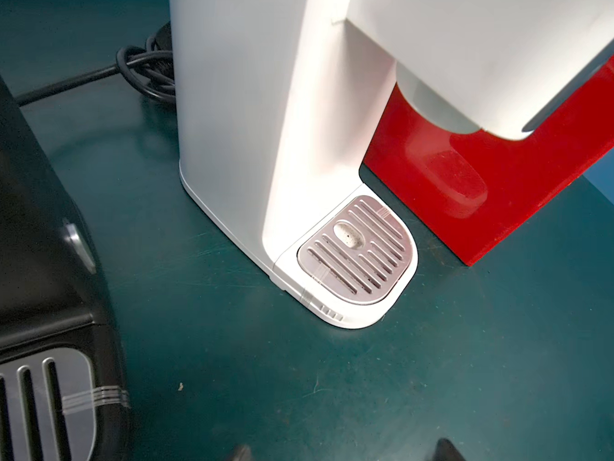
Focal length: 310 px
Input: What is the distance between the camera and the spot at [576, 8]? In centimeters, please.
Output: It's 8.3 cm away.
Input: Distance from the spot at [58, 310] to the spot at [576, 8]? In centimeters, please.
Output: Just about 23.1 cm.
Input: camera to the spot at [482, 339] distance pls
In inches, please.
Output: Estimated at 9.3 in.
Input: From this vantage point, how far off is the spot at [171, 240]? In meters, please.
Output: 0.220 m.
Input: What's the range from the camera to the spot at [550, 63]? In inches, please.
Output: Roughly 3.7 in from the viewpoint.
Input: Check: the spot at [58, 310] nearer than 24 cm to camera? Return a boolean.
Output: True
